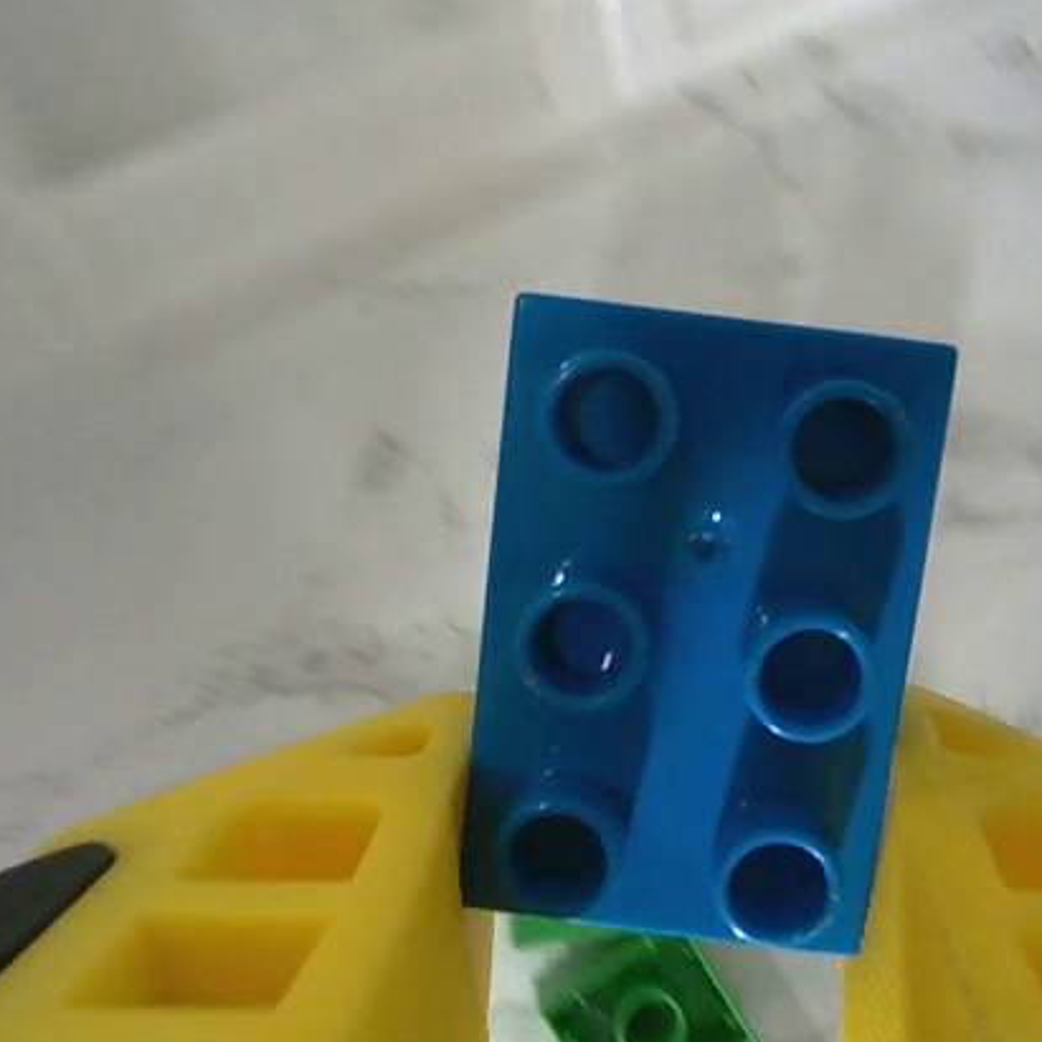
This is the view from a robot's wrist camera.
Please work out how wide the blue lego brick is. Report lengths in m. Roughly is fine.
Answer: Side to side, the width of the blue lego brick is about 0.03 m.
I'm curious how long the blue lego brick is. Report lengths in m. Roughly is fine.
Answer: Based on the photo, the length of the blue lego brick is estimated at 0.05 m.
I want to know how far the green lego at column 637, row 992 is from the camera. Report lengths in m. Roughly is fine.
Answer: The distance from the camera to the green lego at column 637, row 992 comes out to 0.19 m.
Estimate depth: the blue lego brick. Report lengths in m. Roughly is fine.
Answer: In camera coordinates, the blue lego brick has a depth of 0.07 m.
